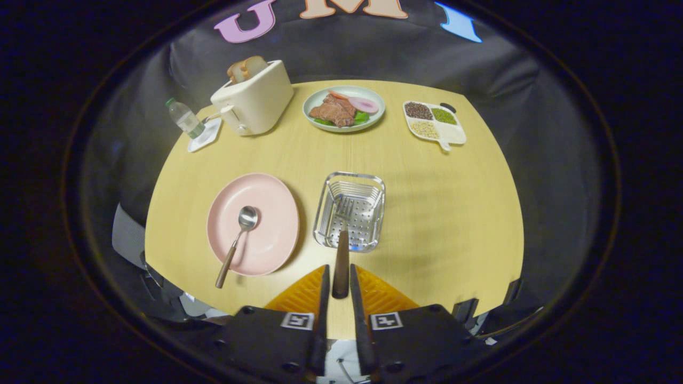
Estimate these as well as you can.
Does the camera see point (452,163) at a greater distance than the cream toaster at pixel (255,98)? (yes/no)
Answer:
yes
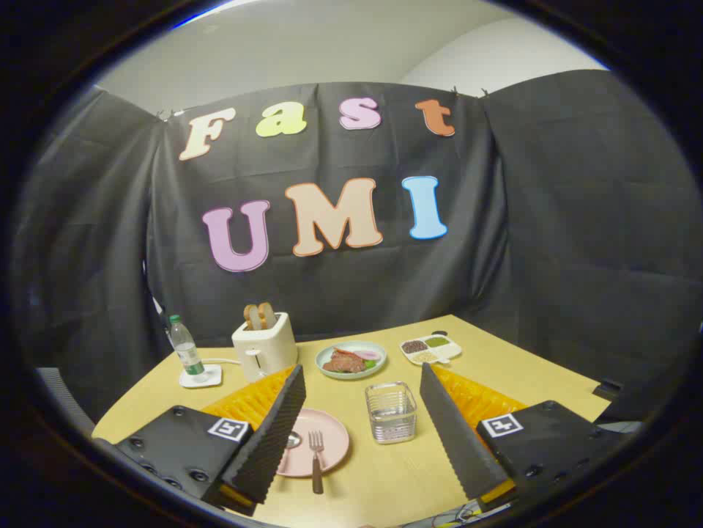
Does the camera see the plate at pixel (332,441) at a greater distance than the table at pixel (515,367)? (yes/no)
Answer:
no
